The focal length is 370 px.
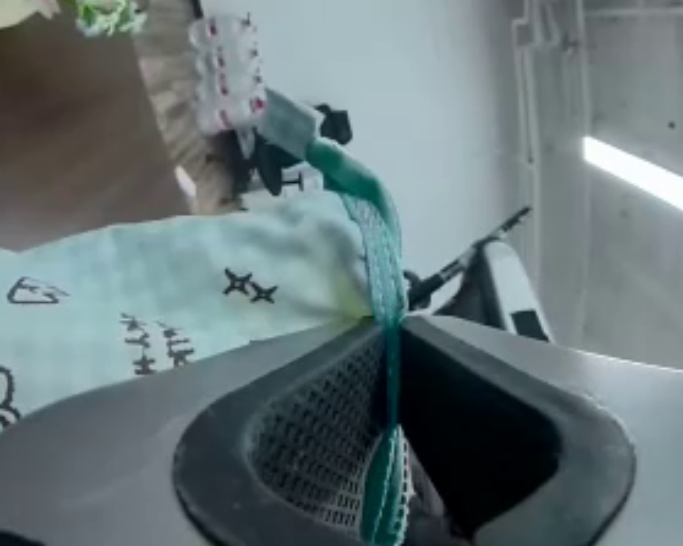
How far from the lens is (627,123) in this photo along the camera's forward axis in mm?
2632

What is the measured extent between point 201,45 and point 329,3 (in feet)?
3.849

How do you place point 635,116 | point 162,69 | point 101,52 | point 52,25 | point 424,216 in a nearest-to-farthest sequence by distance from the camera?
point 52,25 < point 101,52 < point 162,69 < point 635,116 < point 424,216

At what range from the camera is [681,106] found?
1.963 m

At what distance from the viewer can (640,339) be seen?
143.11 inches

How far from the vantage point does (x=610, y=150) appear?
206.8 cm

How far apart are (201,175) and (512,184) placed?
3.140 meters

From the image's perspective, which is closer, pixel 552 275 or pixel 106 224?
pixel 106 224

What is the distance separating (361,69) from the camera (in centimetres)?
297.8

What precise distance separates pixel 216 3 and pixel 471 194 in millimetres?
3179

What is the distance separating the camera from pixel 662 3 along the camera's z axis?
1597 millimetres

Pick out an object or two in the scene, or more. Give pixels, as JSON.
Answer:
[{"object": "pouch", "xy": [82, 334]}]

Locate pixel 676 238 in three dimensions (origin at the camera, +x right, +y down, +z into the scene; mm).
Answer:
(2938, -69, 2606)

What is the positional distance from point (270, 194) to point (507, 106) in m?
2.502

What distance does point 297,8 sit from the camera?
264.2 centimetres

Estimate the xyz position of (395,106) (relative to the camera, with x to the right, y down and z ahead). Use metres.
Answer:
(0.497, -1.535, 3.191)

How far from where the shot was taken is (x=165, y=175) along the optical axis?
66.1cm

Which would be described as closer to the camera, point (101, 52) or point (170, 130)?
point (101, 52)
